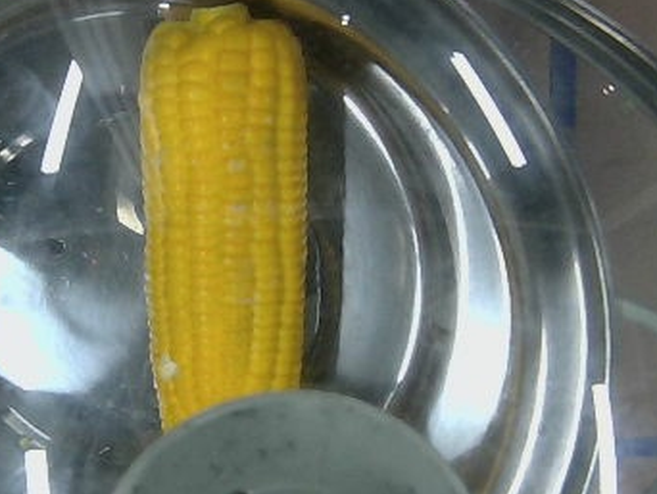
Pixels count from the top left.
What depth would a depth sensor at the camera report for the spot at <337, 150>, in m?
roughly 0.267 m
What depth would a depth sensor at the camera report for the spot at <256, 323>, in m?
roughly 0.246 m
What depth would a depth sensor at the camera report for the spot at <237, 139>, in m?
roughly 0.232 m
What depth would a depth sensor at the camera report for the spot at <204, 450>, in m?
roughly 0.140 m
What depth would a depth sensor at the camera report for the spot at <536, 112>, in m?
roughly 0.204 m
What depth would a depth sensor at the camera report for the spot at <127, 20>, in m?
roughly 0.229 m
Camera-to-spot at <446, 296> range, in m?
roughly 0.271 m
